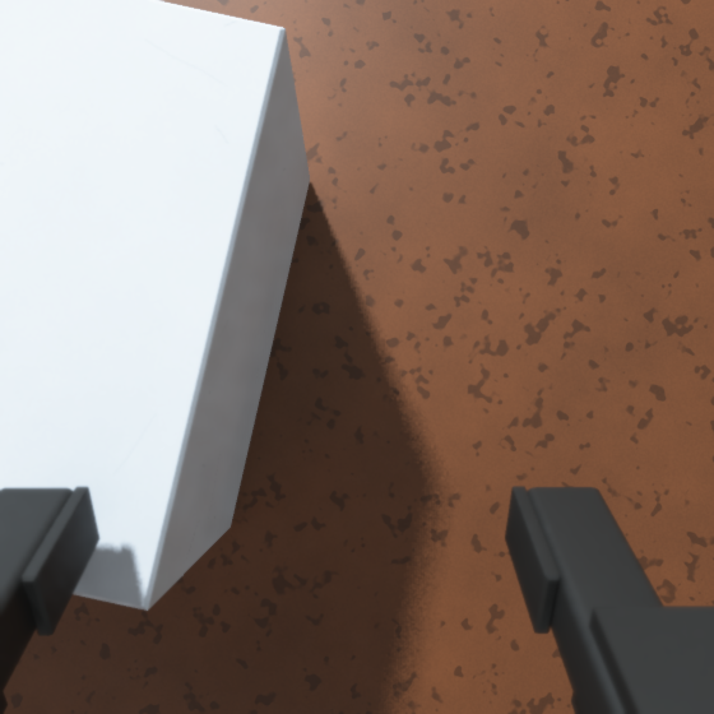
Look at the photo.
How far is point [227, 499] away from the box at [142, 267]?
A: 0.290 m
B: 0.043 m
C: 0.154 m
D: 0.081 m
D
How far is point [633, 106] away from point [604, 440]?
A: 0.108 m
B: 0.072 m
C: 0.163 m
A
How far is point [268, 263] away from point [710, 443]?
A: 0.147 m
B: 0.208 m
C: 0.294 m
A
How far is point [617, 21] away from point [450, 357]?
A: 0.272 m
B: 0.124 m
B
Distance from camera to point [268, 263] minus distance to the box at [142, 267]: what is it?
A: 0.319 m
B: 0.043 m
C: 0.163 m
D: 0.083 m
B
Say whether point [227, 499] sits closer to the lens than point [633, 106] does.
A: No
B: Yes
B
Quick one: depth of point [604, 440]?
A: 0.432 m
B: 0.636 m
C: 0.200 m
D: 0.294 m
C
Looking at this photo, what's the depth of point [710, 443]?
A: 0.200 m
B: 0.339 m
A
